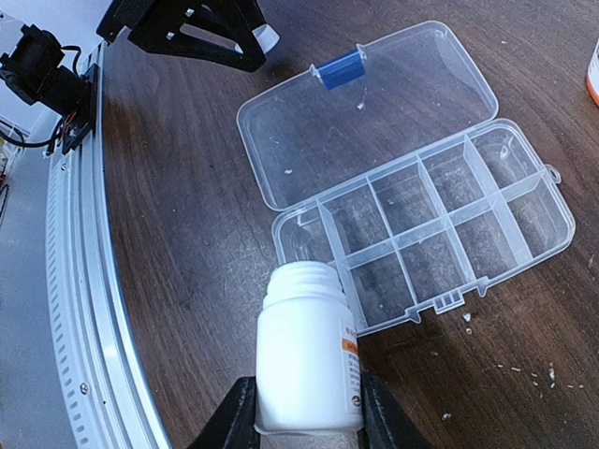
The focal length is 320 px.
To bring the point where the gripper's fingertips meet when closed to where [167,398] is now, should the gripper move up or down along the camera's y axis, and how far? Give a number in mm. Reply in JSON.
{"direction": "down", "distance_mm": 55}

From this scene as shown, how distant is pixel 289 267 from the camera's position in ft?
0.343

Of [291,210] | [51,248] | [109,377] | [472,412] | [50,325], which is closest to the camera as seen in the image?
[472,412]

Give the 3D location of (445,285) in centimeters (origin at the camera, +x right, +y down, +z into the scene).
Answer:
(6.1, 2.7, 12.7)

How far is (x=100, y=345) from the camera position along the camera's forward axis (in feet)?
0.657

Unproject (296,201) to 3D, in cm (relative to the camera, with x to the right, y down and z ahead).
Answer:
(-0.4, -1.1, 17.0)

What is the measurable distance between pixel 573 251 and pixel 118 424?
0.297 m

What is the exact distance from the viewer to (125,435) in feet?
0.546

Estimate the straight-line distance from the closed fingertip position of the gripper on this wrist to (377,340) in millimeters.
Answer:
50

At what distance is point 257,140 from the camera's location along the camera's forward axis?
19.7 centimetres

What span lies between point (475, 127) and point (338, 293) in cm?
10.1

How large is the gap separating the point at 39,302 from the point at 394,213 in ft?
1.221

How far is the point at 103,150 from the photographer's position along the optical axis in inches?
11.45

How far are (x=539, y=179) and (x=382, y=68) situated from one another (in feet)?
0.376

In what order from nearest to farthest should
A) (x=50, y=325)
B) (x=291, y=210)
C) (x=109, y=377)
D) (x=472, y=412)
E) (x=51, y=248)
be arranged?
(x=472, y=412) < (x=291, y=210) < (x=109, y=377) < (x=50, y=325) < (x=51, y=248)

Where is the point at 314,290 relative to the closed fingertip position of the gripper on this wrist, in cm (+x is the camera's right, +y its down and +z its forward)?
(0.1, -3.4, 0.4)

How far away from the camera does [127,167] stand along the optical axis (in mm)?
255

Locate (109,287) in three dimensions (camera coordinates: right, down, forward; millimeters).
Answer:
(-153, 51, 215)

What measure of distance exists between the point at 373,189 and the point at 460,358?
87mm

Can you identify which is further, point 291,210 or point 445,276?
point 291,210

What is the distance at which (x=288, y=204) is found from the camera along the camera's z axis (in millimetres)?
172

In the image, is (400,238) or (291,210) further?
(291,210)

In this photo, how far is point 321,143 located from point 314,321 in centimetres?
11.5

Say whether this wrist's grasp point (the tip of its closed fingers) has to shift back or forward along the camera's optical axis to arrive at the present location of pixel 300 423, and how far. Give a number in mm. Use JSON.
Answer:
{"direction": "back", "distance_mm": 22}

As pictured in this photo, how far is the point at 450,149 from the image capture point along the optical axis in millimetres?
134

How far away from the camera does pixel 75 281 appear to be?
23.8 centimetres

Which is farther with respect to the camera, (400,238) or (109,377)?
(109,377)
